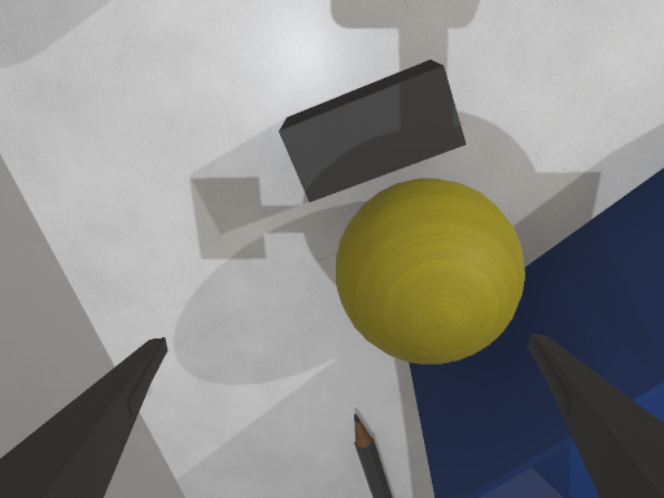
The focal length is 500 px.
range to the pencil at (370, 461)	0.26 meters.
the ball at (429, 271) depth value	0.15 meters.
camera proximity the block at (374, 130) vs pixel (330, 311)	The block at (374, 130).
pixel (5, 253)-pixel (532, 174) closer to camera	Pixel (532, 174).
